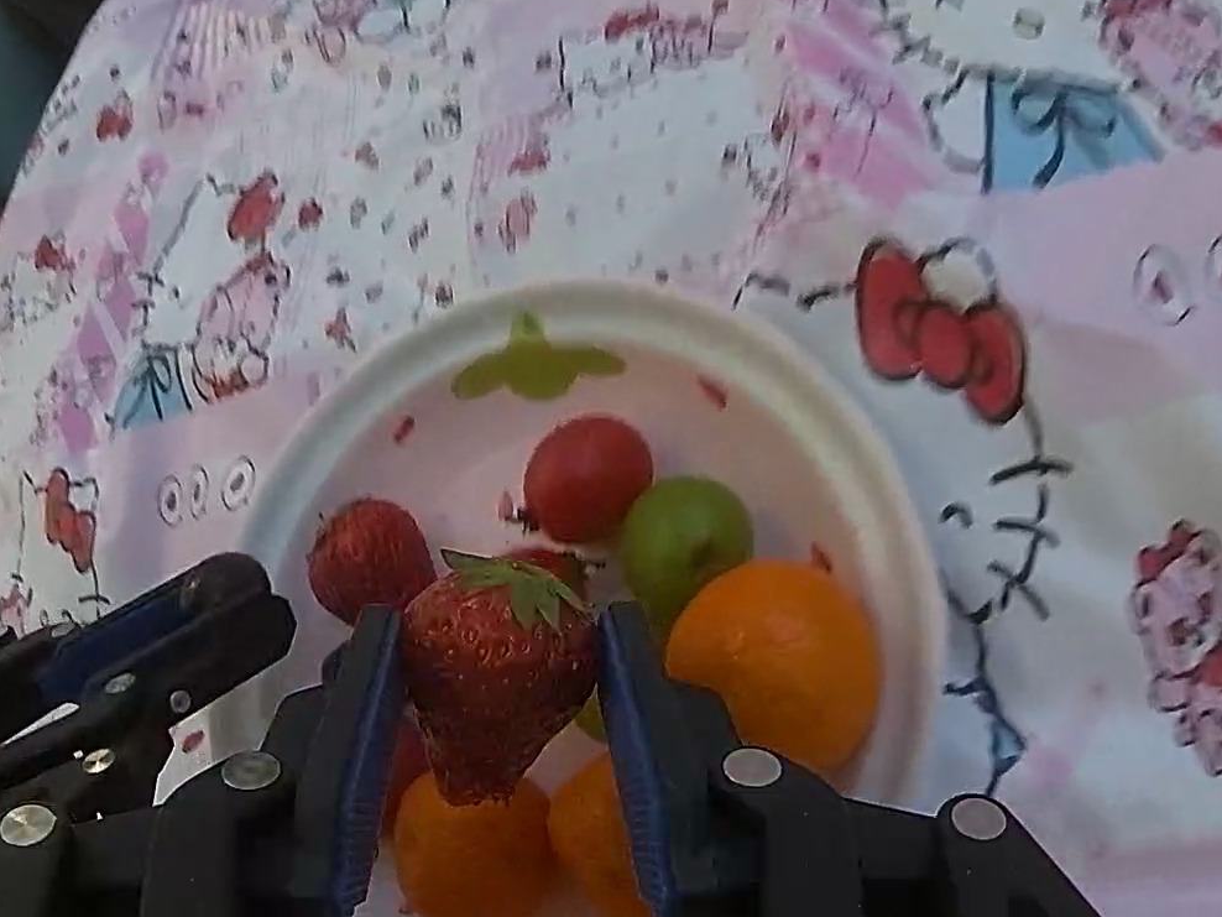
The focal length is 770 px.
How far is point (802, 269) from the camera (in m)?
0.169
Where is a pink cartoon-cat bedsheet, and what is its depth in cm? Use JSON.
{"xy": [1037, 15], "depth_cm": 14.8}
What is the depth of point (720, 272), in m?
0.184
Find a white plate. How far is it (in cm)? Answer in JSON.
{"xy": [727, 400], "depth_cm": 17.5}
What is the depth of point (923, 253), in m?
0.148
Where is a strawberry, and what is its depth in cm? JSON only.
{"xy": [494, 640], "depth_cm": 10.6}
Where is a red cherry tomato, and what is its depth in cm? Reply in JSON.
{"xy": [590, 467], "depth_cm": 17.7}
